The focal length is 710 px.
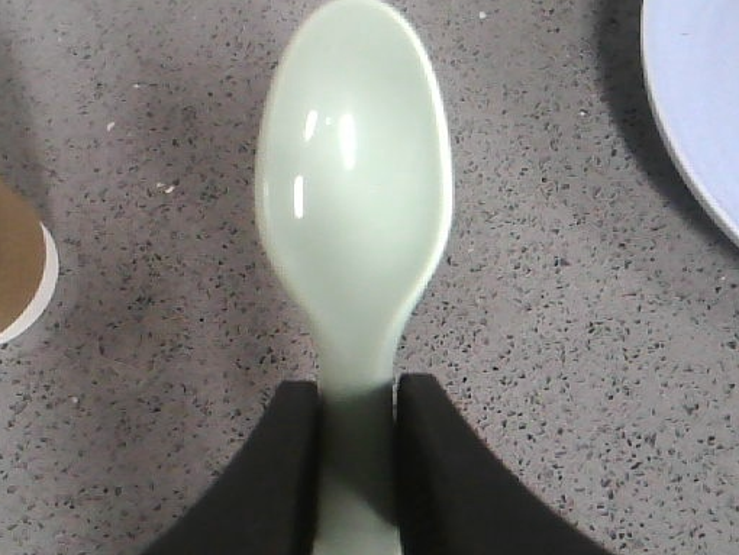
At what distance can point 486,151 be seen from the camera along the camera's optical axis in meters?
0.285

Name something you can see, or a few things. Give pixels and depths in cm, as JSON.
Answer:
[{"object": "mint-green plastic spoon", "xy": [357, 189], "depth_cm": 12.0}]

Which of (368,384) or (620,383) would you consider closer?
(368,384)

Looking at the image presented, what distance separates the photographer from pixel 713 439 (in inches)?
10.12

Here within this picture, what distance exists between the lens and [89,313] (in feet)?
0.888

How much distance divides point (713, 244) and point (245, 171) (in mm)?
183

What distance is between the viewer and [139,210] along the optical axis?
28.1 centimetres

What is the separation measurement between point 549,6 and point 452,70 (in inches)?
2.02

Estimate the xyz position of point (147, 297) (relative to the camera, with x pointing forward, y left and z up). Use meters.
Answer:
(0.272, 0.085, -0.008)

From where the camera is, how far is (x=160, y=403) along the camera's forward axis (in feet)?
0.860

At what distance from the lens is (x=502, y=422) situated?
0.850 ft

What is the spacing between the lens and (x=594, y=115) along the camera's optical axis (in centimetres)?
28.9

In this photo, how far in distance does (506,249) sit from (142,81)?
0.542 feet

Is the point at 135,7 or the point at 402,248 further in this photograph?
the point at 135,7

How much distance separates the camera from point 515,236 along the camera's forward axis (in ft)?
0.907

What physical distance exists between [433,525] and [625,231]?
21.6cm

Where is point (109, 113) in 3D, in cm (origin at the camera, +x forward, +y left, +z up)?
(29.1, 10.8, 6.8)

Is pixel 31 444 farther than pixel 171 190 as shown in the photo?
No
